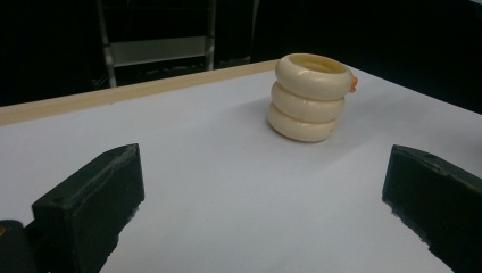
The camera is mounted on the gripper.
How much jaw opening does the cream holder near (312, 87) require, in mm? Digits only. 96
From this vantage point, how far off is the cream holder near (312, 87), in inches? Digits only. 11.6
